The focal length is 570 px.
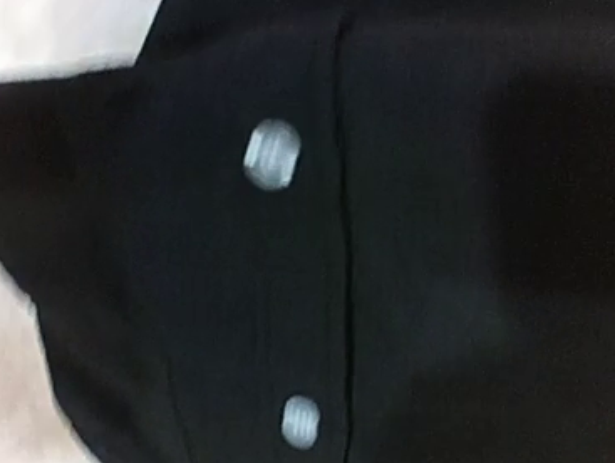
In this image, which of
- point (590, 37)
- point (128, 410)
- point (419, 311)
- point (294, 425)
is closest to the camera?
point (590, 37)

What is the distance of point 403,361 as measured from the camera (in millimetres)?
154

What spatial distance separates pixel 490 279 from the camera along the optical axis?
141 mm

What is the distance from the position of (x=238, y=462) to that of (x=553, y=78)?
158 mm

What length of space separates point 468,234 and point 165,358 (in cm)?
10.8

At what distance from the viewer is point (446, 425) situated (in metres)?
0.16

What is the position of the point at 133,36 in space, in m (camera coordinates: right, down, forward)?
(-0.068, -0.075, 0.205)

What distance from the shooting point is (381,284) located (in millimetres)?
148

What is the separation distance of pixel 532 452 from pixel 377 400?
1.91 inches

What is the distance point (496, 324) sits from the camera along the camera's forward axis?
0.476 feet

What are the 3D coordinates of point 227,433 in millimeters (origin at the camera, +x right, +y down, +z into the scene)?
(-28, 69, 187)

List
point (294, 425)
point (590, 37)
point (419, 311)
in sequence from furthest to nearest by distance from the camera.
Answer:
point (294, 425) → point (419, 311) → point (590, 37)

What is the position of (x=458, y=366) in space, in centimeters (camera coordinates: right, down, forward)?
(4.1, 3.7, 15.1)

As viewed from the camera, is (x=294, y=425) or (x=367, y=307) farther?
(x=294, y=425)

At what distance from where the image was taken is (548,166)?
12.9 cm

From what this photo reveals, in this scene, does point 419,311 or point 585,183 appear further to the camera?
point 419,311

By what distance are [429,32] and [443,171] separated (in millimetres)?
36

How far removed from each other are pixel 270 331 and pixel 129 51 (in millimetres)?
123

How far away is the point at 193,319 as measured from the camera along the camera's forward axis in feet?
0.56

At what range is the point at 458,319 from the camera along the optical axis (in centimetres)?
14.7

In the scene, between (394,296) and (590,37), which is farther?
(394,296)

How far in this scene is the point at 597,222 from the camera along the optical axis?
130mm

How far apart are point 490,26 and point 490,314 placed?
7.5 centimetres
